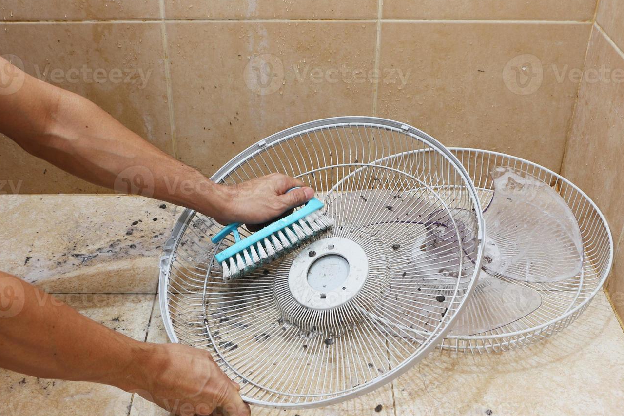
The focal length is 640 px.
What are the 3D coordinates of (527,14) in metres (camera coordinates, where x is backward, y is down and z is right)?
(-1.08, -0.32, 0.36)

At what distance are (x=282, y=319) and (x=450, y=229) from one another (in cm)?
28

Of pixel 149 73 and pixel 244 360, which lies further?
pixel 149 73

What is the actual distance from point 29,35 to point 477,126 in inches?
32.6

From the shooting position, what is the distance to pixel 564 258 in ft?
3.30

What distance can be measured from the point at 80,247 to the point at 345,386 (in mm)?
569

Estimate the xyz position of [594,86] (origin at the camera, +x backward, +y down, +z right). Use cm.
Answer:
(-109, -20, 48)

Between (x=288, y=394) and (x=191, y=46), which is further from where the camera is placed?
(x=191, y=46)

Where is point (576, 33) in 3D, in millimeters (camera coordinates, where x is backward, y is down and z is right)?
(-1097, -296, 450)

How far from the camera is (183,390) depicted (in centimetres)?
81

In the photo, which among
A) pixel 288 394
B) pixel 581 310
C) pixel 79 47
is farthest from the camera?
pixel 79 47

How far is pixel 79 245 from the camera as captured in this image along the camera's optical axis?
117cm

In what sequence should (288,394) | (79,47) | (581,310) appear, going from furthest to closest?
(79,47), (581,310), (288,394)

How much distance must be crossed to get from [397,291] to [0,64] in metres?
0.62

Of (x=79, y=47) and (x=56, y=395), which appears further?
(x=79, y=47)

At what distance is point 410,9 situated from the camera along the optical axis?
3.55 ft

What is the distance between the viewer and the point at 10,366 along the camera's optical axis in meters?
0.68

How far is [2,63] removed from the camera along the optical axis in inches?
33.6

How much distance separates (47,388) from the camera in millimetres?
920

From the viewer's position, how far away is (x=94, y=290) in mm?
1081

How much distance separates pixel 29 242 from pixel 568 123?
1.02 meters

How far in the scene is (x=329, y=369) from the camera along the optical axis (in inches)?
36.3

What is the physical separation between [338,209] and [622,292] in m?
0.45
